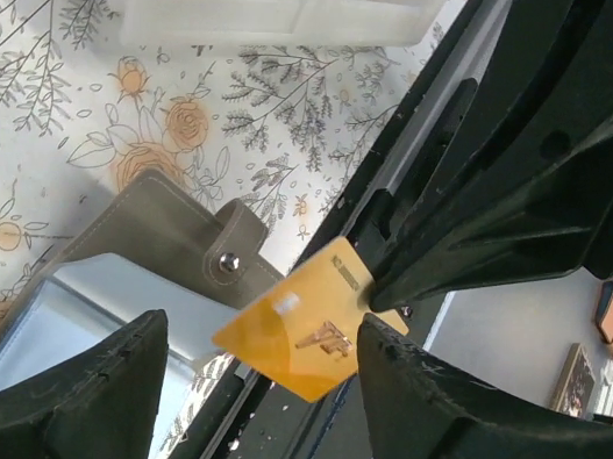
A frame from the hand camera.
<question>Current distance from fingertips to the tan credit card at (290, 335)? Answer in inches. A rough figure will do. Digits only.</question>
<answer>1</answer>
